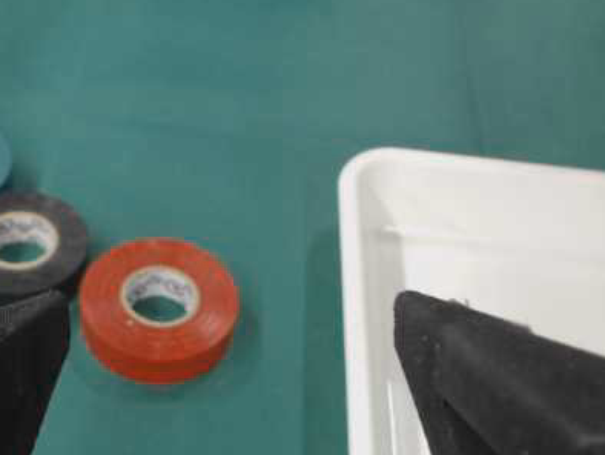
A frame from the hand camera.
[request] the depth at point <195, 54>?
[reply] 0.605 metres
[request] Give me the difference in range between point <152, 154> and point <5, 271>, the first being farther.
[reply] 0.093 metres
[request] If I'm looking through this camera, how far away is point <380, 189>?
[reply] 0.509 metres
[request] Which of point <169, 412> and point <570, 441> is the camera farther from?
[reply] Point <169, 412>
